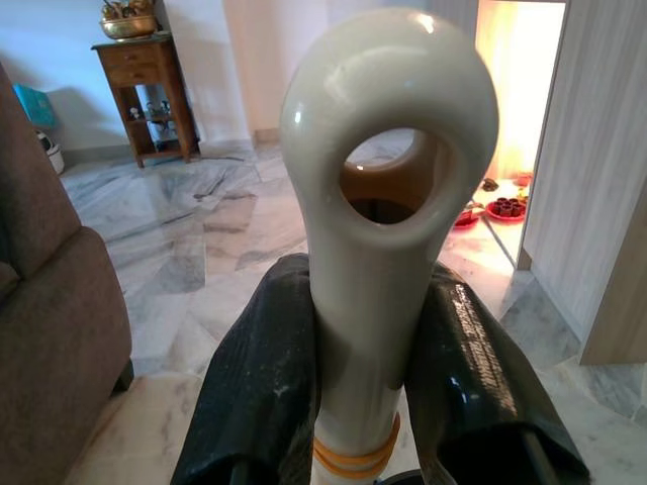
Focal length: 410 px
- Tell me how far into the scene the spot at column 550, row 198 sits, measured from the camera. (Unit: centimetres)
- It's 108.0 cm away.
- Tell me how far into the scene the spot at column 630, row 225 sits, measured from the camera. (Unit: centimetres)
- It's 77.5 cm away.
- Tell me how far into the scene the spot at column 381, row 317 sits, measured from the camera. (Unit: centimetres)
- It's 6.8 cm away.
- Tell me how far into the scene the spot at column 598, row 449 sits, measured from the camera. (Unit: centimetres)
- It's 81.1 cm away.
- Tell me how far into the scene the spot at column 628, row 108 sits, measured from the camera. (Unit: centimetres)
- It's 76.9 cm away.
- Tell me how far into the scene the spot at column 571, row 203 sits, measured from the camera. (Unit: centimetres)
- It's 97.4 cm away.
